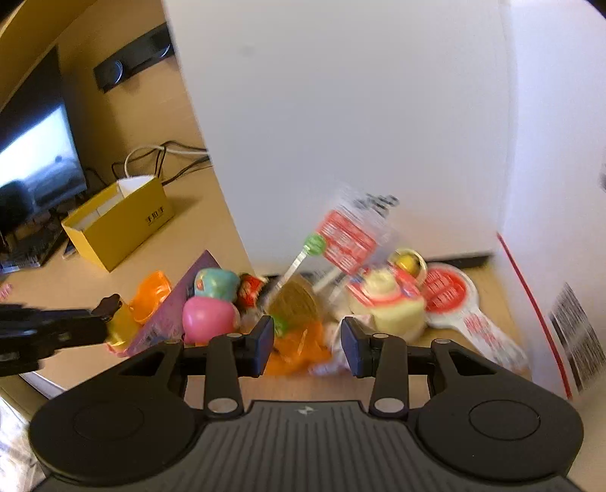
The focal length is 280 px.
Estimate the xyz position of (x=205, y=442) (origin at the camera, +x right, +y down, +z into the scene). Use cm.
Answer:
(-1.9, 3.6, 4.3)

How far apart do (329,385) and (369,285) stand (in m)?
0.068

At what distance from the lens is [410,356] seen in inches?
3.23

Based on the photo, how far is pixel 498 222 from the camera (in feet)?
0.611

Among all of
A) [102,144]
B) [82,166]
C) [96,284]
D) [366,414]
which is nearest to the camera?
[366,414]

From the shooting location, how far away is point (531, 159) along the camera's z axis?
0.402ft

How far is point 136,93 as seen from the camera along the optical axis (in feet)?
1.722

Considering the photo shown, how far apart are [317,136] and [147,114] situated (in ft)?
2.079

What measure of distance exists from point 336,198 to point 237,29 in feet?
0.438

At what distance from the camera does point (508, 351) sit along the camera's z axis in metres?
0.142

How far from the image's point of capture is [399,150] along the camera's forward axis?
0.542ft

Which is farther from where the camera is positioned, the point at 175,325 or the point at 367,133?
the point at 175,325

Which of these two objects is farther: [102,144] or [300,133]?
[102,144]

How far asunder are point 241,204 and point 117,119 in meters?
0.674

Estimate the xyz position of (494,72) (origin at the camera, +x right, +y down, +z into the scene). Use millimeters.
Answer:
(119, -115, 118)

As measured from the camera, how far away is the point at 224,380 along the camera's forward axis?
0.066 m

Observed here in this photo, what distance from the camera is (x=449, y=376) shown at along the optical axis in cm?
6.4
